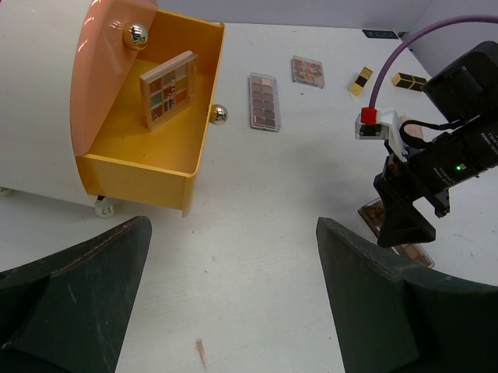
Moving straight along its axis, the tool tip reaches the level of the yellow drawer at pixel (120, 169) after 8.7 cm.
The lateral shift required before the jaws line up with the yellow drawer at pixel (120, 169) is 9.5 cm to the left.
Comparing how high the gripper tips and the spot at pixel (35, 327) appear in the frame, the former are higher.
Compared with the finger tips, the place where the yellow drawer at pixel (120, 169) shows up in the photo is higher.
